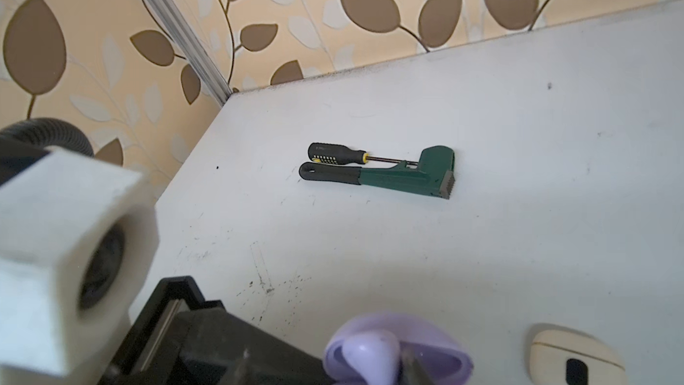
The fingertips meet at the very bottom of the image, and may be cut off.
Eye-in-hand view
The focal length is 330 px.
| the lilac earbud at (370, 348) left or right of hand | Right |
